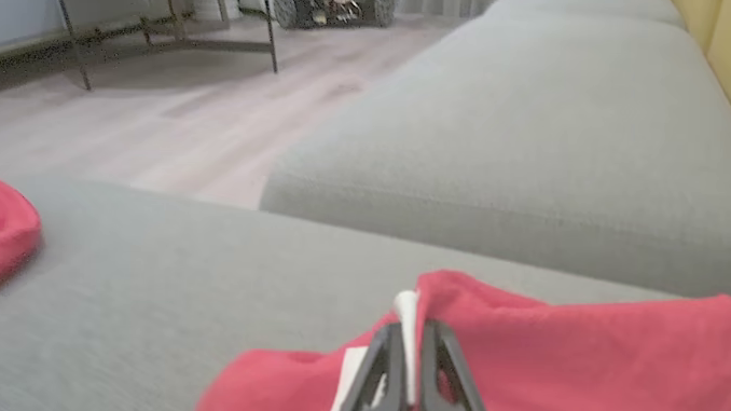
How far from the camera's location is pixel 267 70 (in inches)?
95.97

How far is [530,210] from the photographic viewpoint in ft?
1.648

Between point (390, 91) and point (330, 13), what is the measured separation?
271.4cm

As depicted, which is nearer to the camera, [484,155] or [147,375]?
[147,375]

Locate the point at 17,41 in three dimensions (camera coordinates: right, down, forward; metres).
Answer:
(-1.340, -0.623, 2.257)

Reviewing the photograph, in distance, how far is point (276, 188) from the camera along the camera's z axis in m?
0.606

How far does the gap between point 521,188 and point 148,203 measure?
33.6cm

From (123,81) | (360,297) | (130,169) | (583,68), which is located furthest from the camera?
(123,81)

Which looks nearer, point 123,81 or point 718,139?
point 718,139

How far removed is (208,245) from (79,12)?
254.7cm

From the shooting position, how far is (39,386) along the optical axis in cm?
25.3

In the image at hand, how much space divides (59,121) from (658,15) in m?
1.874

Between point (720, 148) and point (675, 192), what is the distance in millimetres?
154

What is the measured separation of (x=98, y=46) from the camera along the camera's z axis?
2919 millimetres

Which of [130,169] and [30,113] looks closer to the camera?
[130,169]

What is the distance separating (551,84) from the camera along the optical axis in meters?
0.742

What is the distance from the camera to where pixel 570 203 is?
0.497 metres

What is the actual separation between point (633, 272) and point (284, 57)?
2365 mm

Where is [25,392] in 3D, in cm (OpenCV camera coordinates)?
(-16.1, 8.8, 24.9)

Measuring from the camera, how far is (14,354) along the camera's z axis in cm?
27.5

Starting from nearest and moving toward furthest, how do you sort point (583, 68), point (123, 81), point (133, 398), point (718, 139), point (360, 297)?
point (133, 398)
point (360, 297)
point (718, 139)
point (583, 68)
point (123, 81)

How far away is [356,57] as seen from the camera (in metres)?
2.622

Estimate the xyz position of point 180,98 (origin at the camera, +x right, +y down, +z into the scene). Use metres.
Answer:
(-0.665, -0.376, 2.068)
